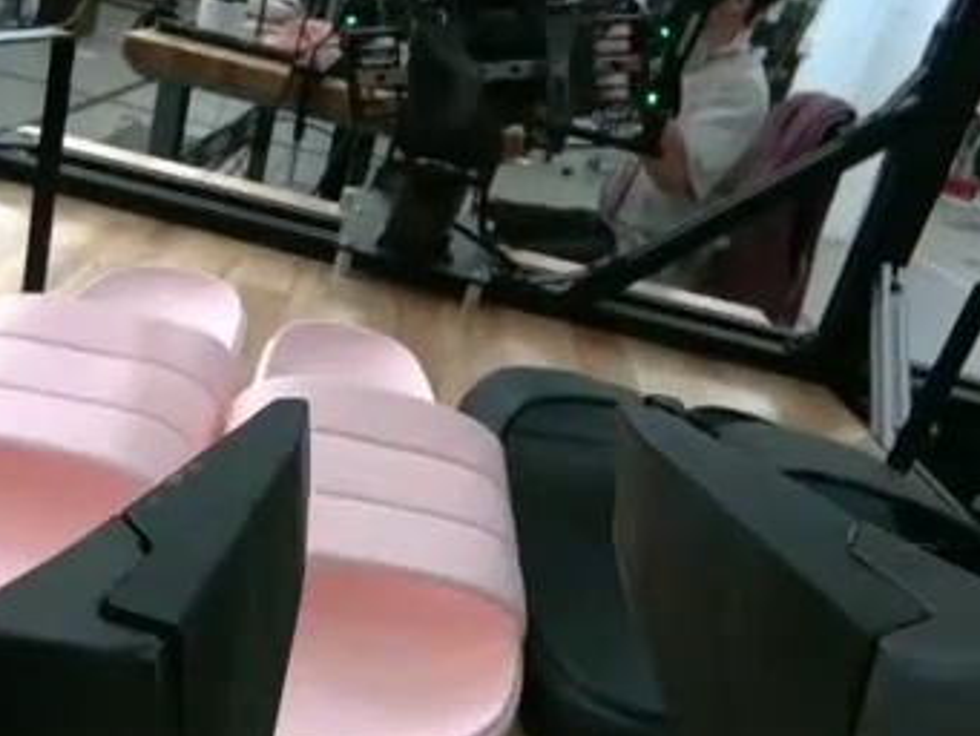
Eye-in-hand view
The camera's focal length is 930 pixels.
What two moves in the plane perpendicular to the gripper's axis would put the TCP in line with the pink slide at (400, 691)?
Move the gripper 0.8 centimetres to the left and 11.5 centimetres down.
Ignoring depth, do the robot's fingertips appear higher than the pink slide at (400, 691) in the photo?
Yes.
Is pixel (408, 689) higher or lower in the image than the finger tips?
In the image, pixel (408, 689) appears lower than the finger tips.
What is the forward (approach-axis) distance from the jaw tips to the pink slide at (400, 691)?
8.3 centimetres from the fingertips.
